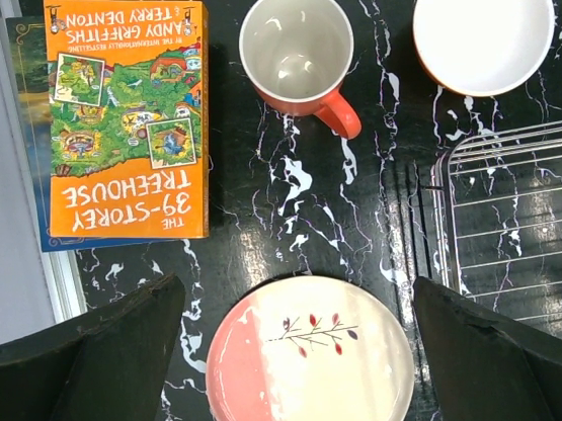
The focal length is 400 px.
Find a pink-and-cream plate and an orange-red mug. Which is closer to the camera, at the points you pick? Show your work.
Pink-and-cream plate: at (311, 362), depth ≈ 40.0 cm
Orange-red mug: at (296, 39), depth ≈ 34.2 cm
Compare the depths: 34.2 < 40.0
Closer to the camera: orange-red mug
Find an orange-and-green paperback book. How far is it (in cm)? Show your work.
Pixel: (127, 59)
Opposite edges: (51, 119), (206, 118)
Apparent span = √((206 - 51)² + (119 - 118)²) = 155 px
Actual span ≈ 13.1 cm
Depth = focal length · actual span / apparent span = 400 · 13.1 / 155 = 33.8 cm
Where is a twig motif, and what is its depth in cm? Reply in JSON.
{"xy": [291, 333], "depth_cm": 39.7}
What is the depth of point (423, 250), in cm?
39.8
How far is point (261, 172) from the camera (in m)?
0.391
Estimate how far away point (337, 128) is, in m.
0.324
